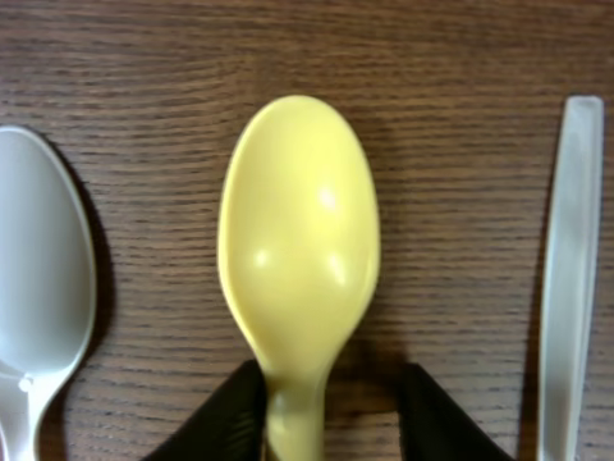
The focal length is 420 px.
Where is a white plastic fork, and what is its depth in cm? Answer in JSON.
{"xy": [569, 274], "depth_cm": 9.4}
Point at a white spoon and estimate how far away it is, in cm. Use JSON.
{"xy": [12, 270], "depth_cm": 9.0}
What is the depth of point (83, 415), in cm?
9.8
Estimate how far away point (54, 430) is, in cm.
9.8
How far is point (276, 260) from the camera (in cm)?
8.3
